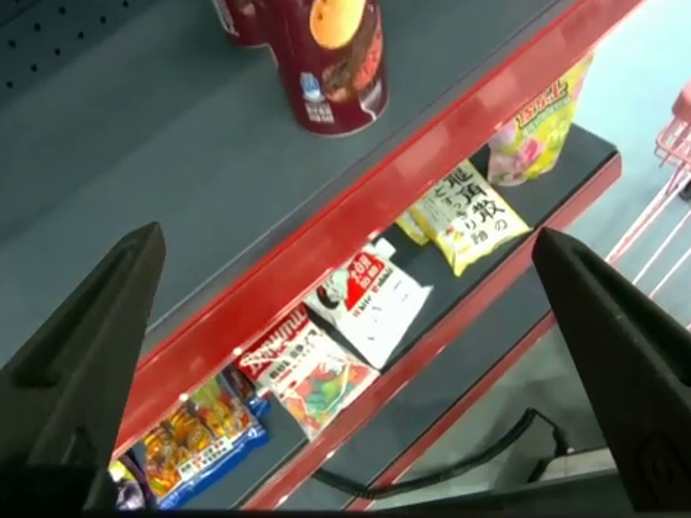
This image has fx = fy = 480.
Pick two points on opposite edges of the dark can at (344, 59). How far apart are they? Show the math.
Real size: about 5.7 cm
Opposite edges: (278, 65), (381, 57)
Size in the image = sqrt((381 - 278)^2 + (65 - 57)^2) = 103 px
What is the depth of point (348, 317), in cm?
65.9
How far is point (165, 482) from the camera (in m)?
0.616
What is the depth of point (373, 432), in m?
1.004
